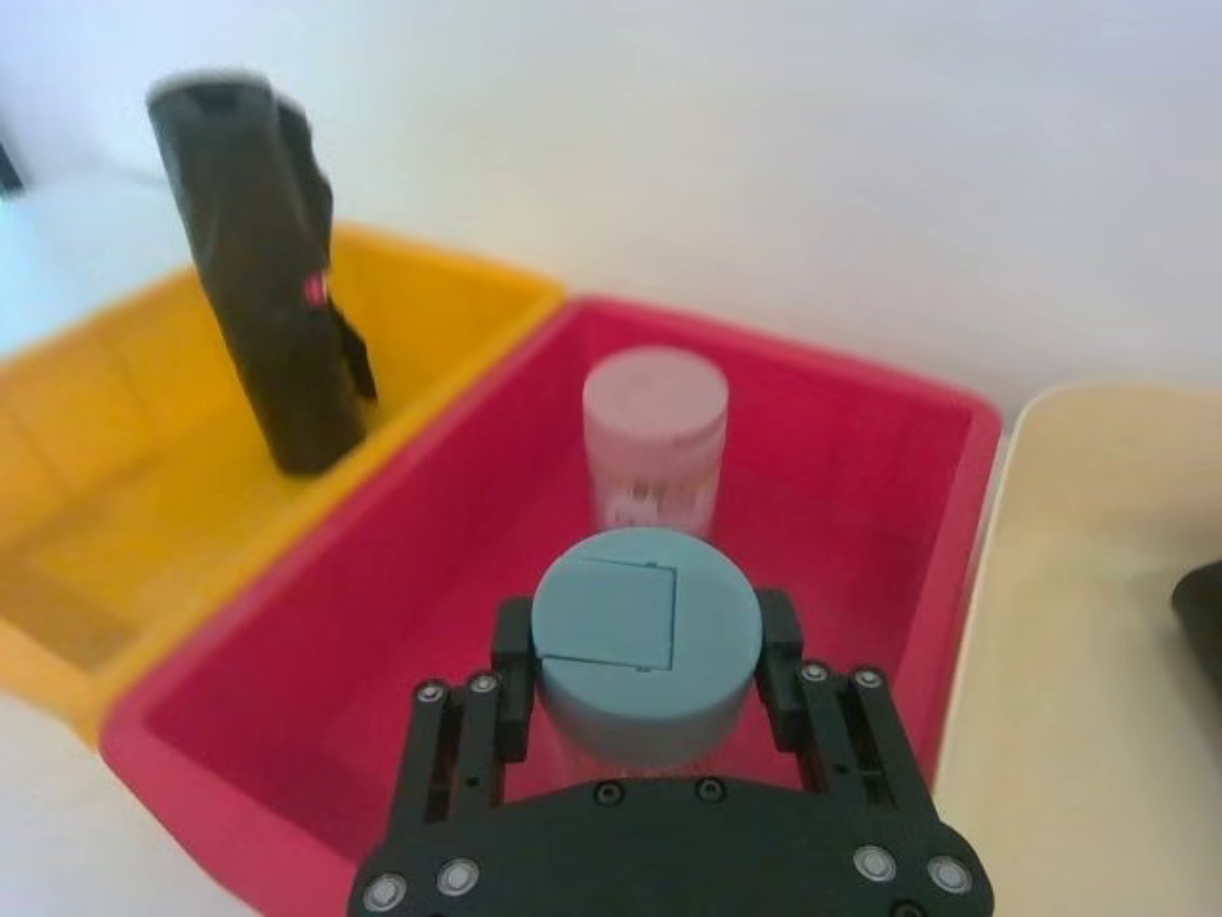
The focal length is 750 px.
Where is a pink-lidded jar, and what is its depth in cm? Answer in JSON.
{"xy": [652, 442], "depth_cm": 24.3}
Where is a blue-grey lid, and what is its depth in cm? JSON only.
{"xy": [638, 639], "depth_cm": 15.5}
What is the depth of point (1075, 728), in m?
0.25
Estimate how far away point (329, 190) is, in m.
0.29
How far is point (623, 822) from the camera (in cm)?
10.7
